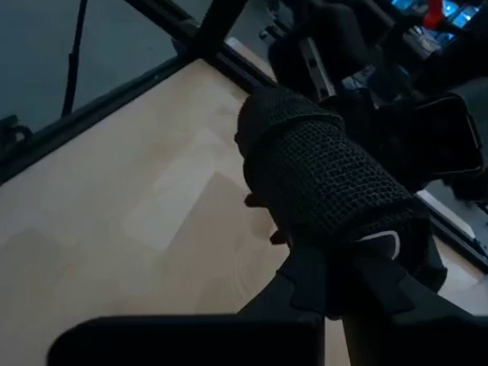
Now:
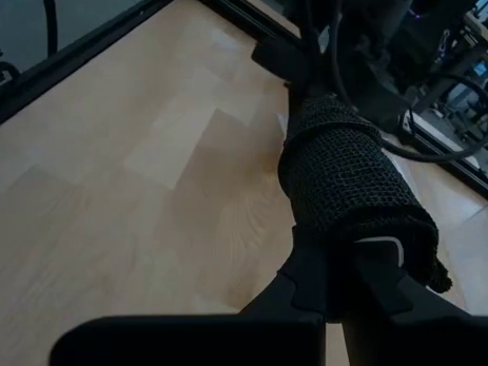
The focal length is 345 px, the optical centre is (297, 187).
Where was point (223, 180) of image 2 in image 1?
[214, 245]
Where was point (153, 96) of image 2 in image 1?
[155, 157]
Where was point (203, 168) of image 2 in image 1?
[195, 232]
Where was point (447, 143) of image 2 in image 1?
[442, 211]
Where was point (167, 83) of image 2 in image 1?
[170, 145]
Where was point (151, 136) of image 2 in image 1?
[147, 198]
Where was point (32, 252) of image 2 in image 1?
[9, 318]
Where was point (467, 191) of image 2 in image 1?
[461, 261]
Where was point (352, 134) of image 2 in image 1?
moved
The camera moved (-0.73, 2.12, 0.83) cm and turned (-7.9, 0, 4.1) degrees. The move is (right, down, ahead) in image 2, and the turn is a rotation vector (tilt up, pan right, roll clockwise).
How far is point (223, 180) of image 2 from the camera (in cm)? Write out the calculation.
Same point in image 1: (214, 245)
Lens distortion: small
With the camera's turn undone = (214, 245) rotated by (7.9, 0, -4.1) degrees = (218, 203)
Parallax in y = 203 - 180 = 23 px
Pixels from centre = 203 - 187 = 16 px
Depth = (focal length * move down - pixels from centre * move ahead) / parallax = (345 * 2.12 - 16 * 0.83) / 23 = (731.4 - 13.28) / 23 = 718.12 / 23 = 31.2 cm
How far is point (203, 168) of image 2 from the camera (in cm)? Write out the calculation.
Same point in image 1: (195, 232)
Lens distortion: small
With the camera's turn undone = (195, 232) rotated by (7.9, 0, -4.1) degrees = (198, 191)
Parallax in y = 191 - 168 = 23 px
Pixels from centre = 191 - 187 = 4 px
Depth = (focal length * move down - pixels from centre * move ahead) / parallax = (345 * 2.12 - 4 * 0.83) / 23 = (731.4 - 3.32) / 23 = 728.08 / 23 = 31.7 cm
